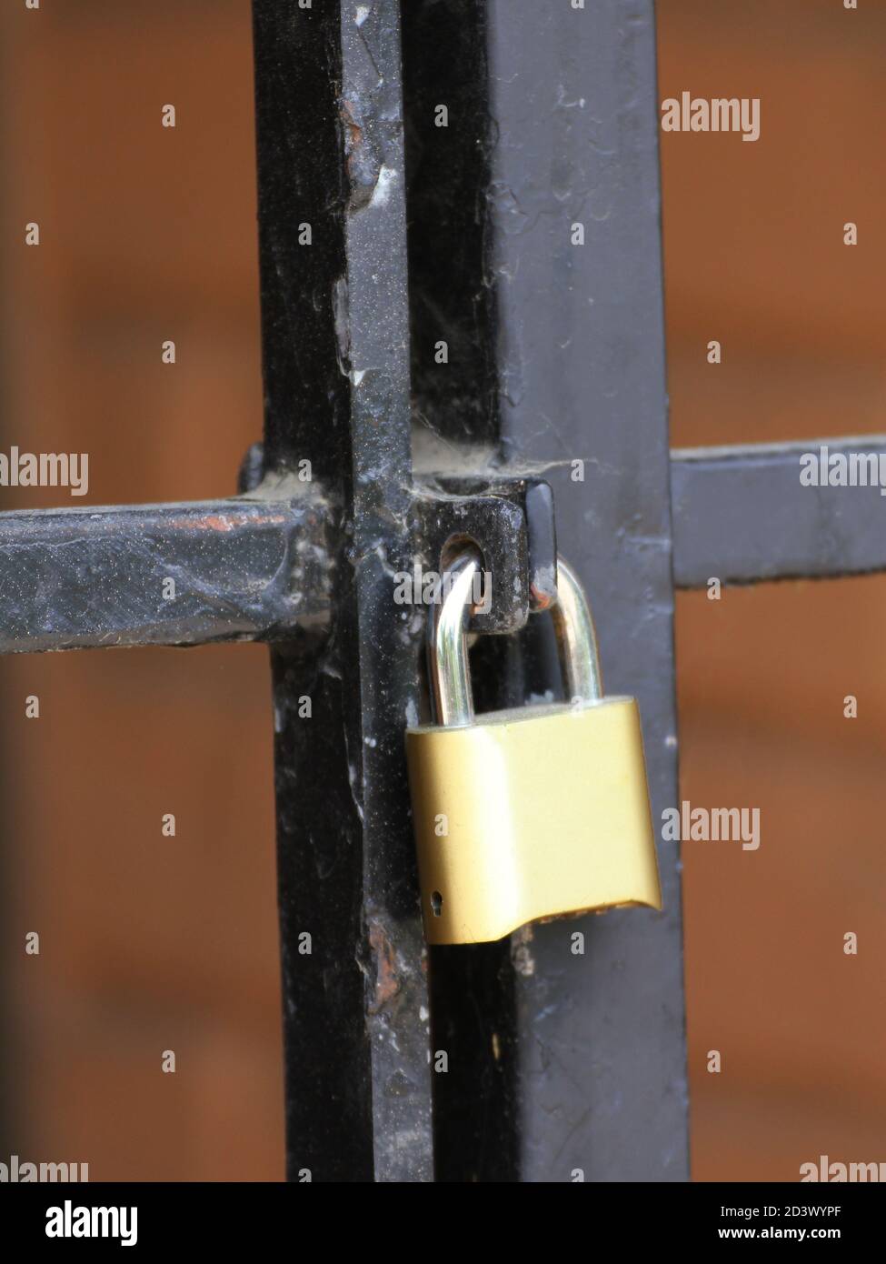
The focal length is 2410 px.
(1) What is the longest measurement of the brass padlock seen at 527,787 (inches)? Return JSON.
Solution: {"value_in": 3.2}
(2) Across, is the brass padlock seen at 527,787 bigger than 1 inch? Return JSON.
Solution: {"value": true}
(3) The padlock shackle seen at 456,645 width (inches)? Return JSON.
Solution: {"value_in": 1.4}
